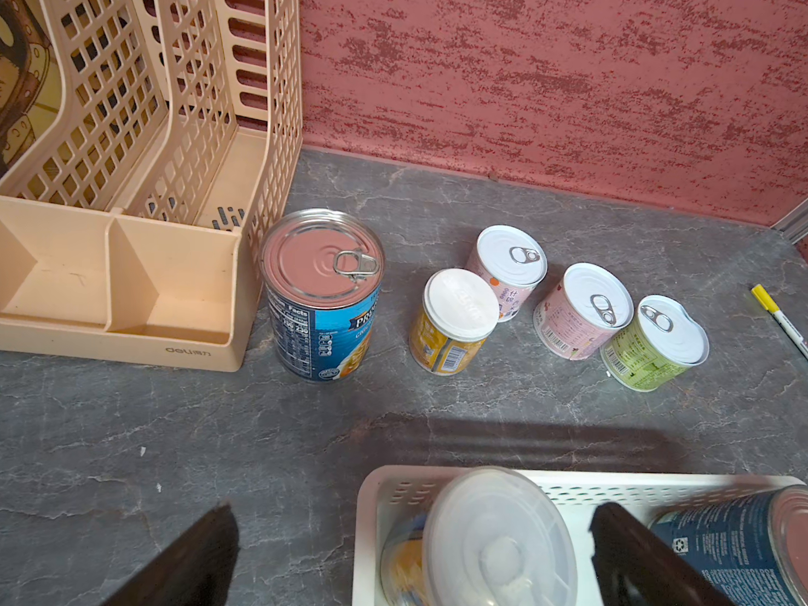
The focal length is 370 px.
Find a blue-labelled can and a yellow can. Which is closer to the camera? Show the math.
Blue-labelled can: at (321, 253), depth ≈ 26.1 cm
Yellow can: at (456, 322), depth ≈ 29.9 cm
Compare the depths: 26.1 < 29.9
Closer to the camera: blue-labelled can
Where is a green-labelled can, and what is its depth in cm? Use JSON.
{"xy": [664, 345], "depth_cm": 35.3}
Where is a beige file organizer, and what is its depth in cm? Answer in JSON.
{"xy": [14, 273], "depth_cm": 27.2}
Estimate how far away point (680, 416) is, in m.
0.388
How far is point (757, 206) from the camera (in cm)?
64.7
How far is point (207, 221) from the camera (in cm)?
38.6
